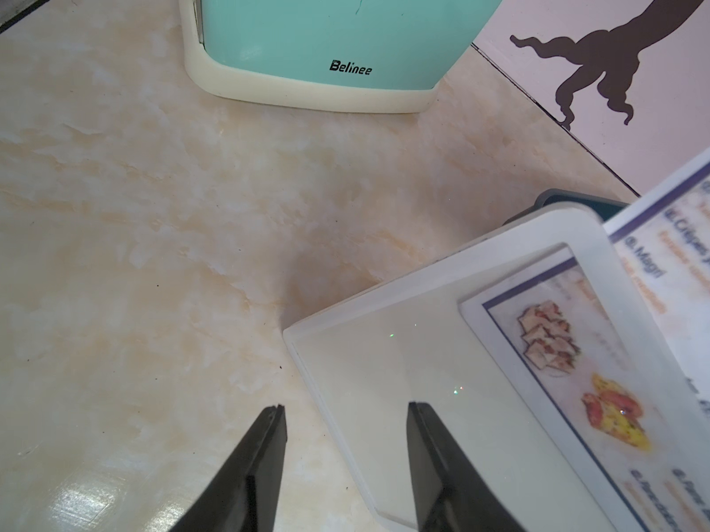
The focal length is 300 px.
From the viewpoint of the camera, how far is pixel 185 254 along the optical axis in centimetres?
23.4

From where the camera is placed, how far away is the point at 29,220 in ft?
0.649

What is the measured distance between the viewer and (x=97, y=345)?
200 mm

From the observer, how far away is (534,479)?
141 mm

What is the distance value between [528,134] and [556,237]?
45.7 centimetres

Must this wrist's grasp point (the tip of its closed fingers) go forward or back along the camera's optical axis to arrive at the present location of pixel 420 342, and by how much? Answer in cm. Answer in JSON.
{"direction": "forward", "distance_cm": 5.9}

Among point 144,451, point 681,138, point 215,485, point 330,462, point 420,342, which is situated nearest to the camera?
point 215,485

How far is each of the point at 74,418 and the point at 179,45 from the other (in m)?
0.298

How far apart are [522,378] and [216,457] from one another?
210mm

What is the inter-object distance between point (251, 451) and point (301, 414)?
189 millimetres

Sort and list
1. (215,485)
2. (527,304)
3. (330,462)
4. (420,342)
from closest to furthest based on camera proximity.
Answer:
1. (215,485)
2. (527,304)
3. (420,342)
4. (330,462)

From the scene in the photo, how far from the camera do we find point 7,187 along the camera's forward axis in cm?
19.6

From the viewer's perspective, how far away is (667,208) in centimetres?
9.4

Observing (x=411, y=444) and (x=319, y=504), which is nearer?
(x=411, y=444)

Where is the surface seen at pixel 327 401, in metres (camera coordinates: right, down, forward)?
(-0.022, 0.102, 0.242)

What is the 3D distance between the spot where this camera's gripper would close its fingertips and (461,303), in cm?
7.0

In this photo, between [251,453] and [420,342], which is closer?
[251,453]

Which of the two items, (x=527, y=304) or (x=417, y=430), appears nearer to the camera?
(x=417, y=430)

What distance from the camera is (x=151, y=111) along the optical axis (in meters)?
0.245

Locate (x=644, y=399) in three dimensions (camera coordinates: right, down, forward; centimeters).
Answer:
(9.5, 4.1, 10.4)

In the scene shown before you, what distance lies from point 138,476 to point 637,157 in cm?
83.5

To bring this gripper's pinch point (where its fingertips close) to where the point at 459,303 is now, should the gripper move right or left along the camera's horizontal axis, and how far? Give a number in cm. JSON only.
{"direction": "right", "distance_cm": 5.0}

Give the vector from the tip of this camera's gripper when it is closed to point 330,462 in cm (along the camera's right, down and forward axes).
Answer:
(-1.6, 10.3, 15.1)

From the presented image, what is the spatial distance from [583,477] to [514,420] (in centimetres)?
2.9

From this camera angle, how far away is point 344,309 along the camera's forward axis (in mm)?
187

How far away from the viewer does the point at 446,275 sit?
13.3cm

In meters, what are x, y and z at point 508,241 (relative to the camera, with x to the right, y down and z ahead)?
(0.057, -0.009, 0.113)
